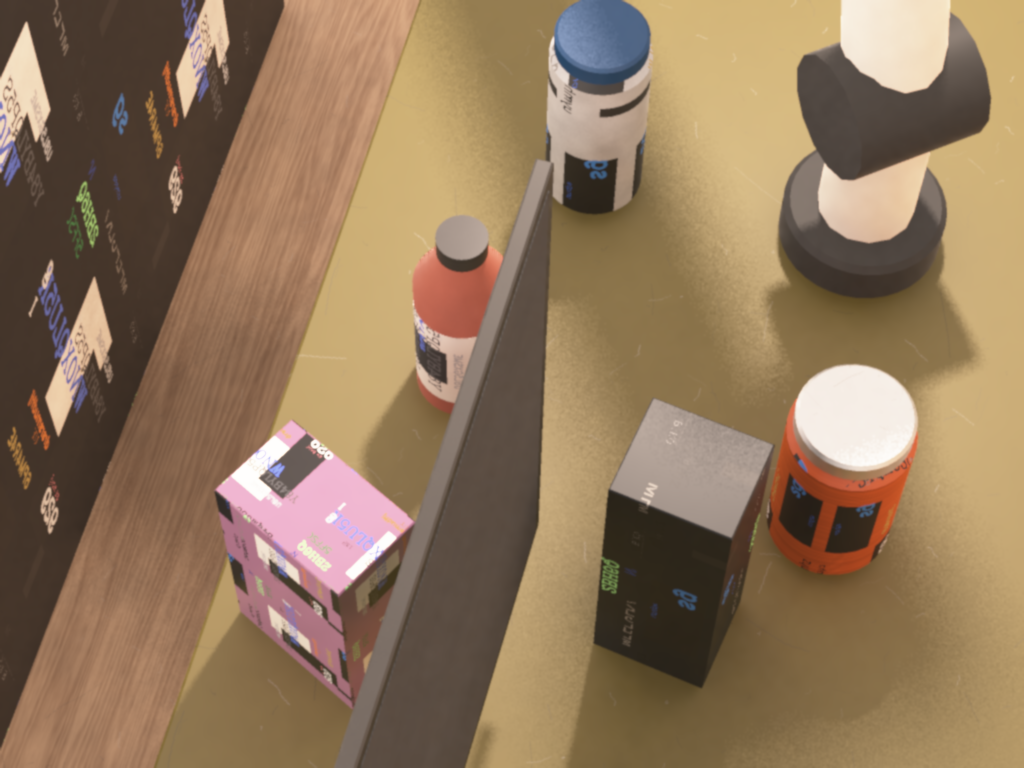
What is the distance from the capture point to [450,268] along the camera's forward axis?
1336 mm

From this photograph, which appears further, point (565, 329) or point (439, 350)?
point (565, 329)

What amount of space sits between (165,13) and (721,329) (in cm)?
94.1

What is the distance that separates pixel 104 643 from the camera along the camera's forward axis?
2299 mm

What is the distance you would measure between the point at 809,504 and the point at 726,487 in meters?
0.14

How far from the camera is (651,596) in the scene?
1.29 m

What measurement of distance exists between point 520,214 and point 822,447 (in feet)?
1.19

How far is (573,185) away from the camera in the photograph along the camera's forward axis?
4.910 ft

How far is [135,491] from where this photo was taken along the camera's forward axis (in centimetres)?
238.1

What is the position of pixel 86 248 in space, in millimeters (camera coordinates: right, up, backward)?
(-387, 123, -2163)

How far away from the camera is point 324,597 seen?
4.071ft

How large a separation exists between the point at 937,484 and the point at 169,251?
3.919 ft

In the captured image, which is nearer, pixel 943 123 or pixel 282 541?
pixel 282 541

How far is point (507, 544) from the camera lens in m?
1.17

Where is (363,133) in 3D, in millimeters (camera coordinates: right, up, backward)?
(-163, 274, -2603)

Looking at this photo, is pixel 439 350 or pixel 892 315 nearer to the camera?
pixel 439 350

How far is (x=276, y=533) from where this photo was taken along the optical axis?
1239 mm
